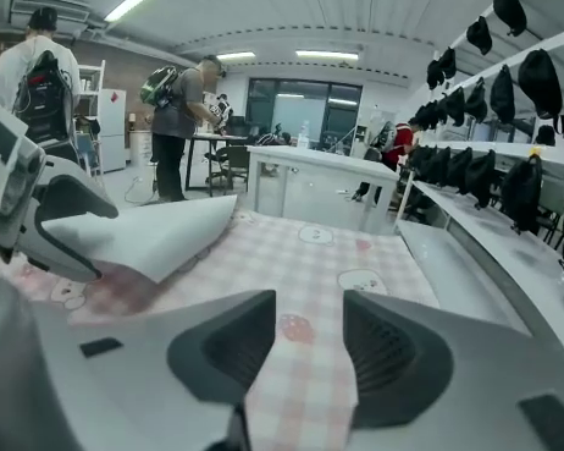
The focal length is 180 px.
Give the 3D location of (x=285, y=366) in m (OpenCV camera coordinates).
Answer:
(-0.001, 0.141, 0.166)

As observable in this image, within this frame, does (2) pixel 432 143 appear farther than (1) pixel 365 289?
Yes

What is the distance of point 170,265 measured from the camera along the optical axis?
0.782 ft

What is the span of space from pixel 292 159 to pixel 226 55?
410.4 centimetres

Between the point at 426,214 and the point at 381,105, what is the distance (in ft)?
10.656

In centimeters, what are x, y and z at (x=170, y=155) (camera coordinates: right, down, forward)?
(-104.7, -60.7, 152.4)

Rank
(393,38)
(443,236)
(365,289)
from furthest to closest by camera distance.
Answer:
(393,38)
(443,236)
(365,289)

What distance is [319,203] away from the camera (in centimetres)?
248.1

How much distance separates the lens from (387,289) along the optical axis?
0.850 ft

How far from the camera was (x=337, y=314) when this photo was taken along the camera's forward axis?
0.222 m

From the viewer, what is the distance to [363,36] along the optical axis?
1922mm

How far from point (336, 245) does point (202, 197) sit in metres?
2.146

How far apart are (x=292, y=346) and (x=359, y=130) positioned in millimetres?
4742

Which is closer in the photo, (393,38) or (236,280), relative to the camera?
(236,280)

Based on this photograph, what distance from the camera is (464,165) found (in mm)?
625

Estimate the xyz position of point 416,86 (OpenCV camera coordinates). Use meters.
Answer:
(3.158, -3.284, 2.918)

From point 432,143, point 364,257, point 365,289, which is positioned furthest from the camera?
point 432,143

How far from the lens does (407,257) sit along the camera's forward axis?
1.082ft

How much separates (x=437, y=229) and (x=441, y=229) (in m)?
0.068

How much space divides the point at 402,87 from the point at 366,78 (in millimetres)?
932

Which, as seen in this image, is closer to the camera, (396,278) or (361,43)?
(396,278)

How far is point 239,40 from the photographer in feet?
8.550

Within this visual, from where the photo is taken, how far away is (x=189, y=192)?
2.276 m
